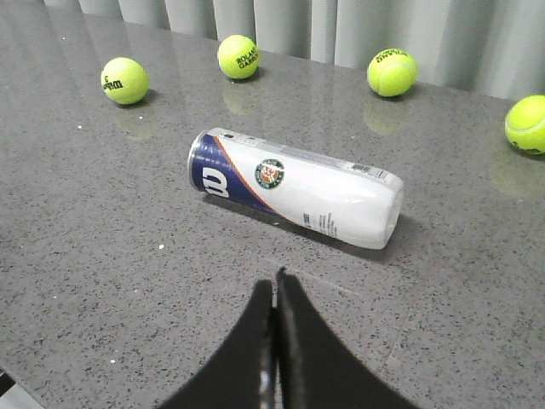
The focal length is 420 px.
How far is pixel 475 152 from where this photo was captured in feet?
1.68

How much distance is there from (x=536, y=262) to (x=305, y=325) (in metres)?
0.38

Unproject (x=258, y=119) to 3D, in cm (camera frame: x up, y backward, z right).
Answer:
(10.8, -60.2, -1.6)

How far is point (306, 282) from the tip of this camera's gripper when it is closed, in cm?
26.3

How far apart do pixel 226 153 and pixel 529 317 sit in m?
0.29

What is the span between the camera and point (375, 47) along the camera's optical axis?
27.03 inches

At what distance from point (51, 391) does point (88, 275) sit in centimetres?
10.8

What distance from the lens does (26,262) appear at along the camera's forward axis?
0.41 metres

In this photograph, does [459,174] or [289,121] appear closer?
[459,174]

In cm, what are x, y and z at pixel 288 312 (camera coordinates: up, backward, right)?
(-2.6, -9.2, 0.4)

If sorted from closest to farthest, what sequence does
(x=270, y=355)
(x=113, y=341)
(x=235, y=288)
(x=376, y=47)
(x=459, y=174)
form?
(x=270, y=355) → (x=113, y=341) → (x=235, y=288) → (x=459, y=174) → (x=376, y=47)

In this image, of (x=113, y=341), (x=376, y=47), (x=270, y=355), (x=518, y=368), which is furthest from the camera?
(x=376, y=47)

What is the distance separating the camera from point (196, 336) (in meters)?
0.34

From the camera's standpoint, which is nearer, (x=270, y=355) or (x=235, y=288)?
(x=270, y=355)

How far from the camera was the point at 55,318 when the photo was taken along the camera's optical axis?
0.36 m

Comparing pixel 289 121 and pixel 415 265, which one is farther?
pixel 289 121

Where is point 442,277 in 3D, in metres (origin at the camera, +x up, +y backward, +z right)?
(-0.073, -0.371, 0.152)

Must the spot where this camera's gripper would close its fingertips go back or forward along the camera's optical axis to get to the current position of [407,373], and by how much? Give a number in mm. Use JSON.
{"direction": "forward", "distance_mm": 190}

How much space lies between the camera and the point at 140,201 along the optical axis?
1.551ft

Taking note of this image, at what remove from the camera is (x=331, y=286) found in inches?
14.52

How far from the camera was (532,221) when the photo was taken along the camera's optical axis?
41.8 cm

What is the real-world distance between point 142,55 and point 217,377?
2.709ft

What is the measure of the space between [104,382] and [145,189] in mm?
228

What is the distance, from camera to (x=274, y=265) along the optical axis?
391 millimetres

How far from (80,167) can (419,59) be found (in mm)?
516

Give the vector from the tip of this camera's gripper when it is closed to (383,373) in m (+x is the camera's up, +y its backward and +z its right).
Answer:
(-0.098, -0.191, 0.080)

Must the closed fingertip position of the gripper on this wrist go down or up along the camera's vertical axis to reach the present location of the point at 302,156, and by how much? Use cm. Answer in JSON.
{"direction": "up", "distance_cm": 6.8}
